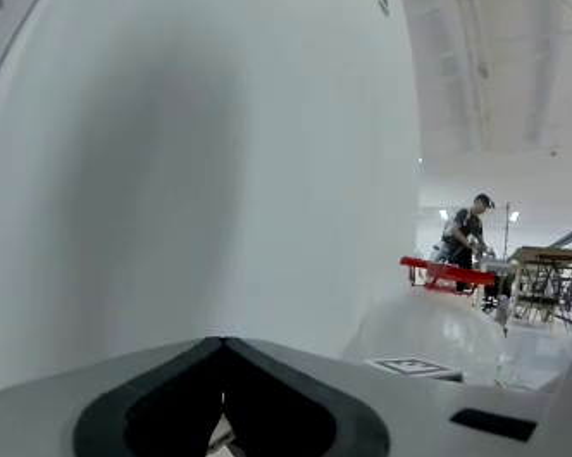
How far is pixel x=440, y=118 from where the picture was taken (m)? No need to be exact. 4.60 meters
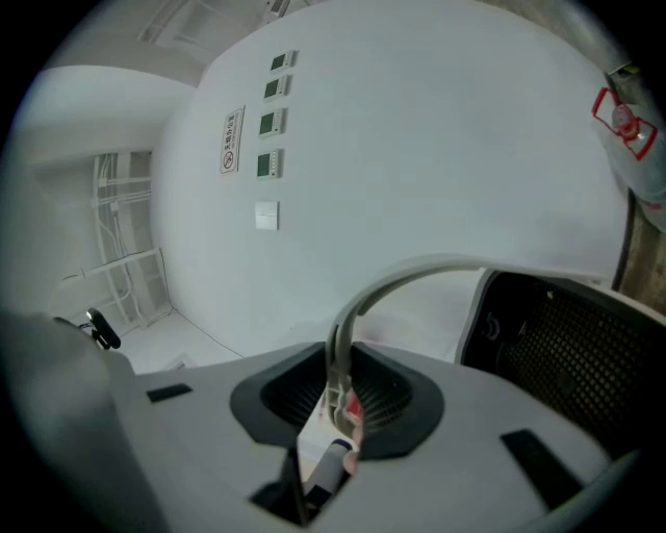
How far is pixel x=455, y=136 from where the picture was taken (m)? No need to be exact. 0.23 meters
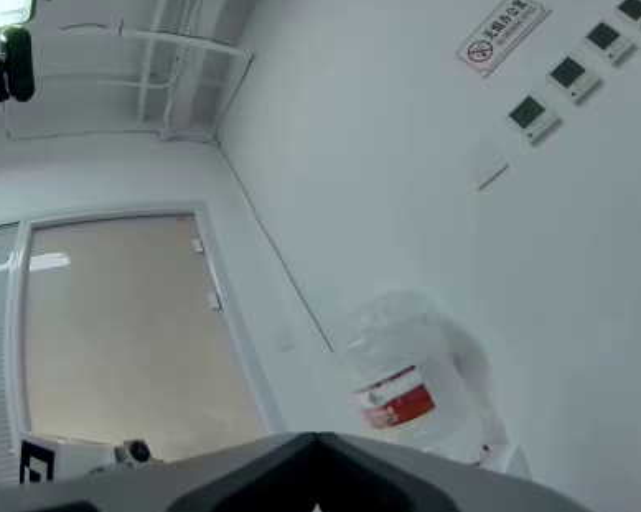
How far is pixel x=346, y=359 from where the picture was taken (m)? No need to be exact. 0.49 meters
